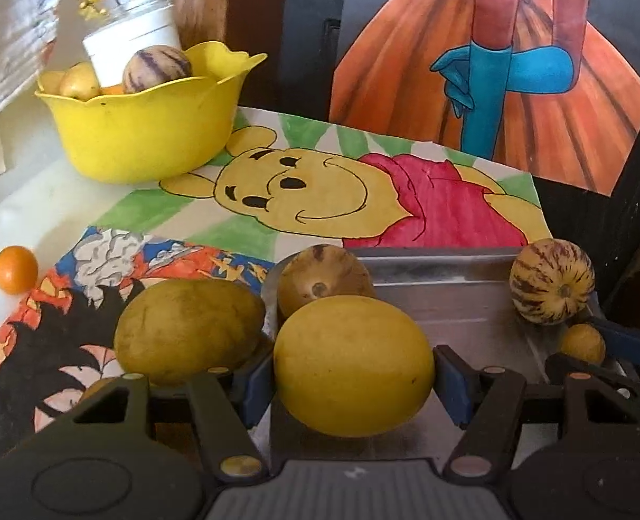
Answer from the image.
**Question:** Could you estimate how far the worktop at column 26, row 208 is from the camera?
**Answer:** 28cm

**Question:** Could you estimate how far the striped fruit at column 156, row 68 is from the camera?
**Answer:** 23cm

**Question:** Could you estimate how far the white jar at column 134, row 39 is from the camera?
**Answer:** 24cm

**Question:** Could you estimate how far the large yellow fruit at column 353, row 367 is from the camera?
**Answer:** 12cm

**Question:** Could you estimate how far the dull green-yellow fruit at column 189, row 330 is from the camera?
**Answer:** 15cm

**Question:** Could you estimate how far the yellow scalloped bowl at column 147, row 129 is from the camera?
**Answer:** 26cm

